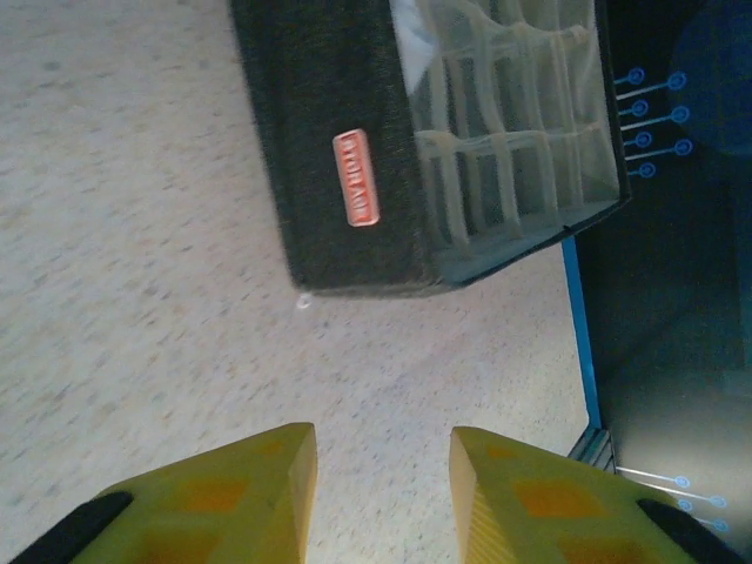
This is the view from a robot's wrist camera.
<question>For a straight-on approach to the divided box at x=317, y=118, what lateral and vertical repositioning does the gripper need first?</question>
<answer>Shift 34 millimetres left and 41 millimetres up.</answer>
<question>Would moving the gripper 79 millimetres in its pointing direction leave it still before the divided box? True or false?</question>
<answer>True</answer>
